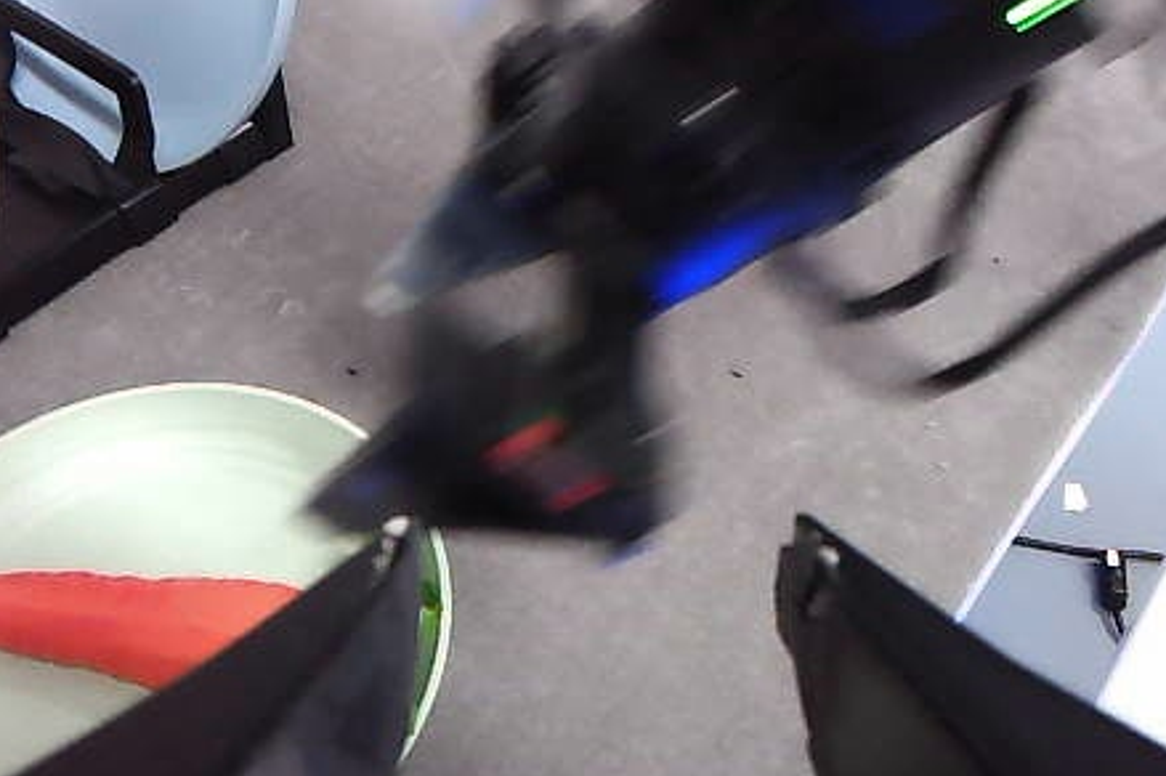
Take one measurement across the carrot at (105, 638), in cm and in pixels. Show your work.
Physical span ≈ 3.2 cm
Edges: (104, 674), (109, 575)
Apparent span = √((109 - 104)² + (674 - 575)²) = 99 px
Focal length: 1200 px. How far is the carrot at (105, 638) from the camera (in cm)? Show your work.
Distance from the camera = focal length × physical span / apparent span = 1200 × 3.2 / 99 = 38.8 cm
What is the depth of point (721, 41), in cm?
22.0
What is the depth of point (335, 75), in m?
0.62
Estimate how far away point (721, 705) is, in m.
0.42
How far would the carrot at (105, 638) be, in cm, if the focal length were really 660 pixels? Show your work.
Distance from the camera = focal length × physical span / apparent span = 660 × 3.2 / 99 = 21.3 cm
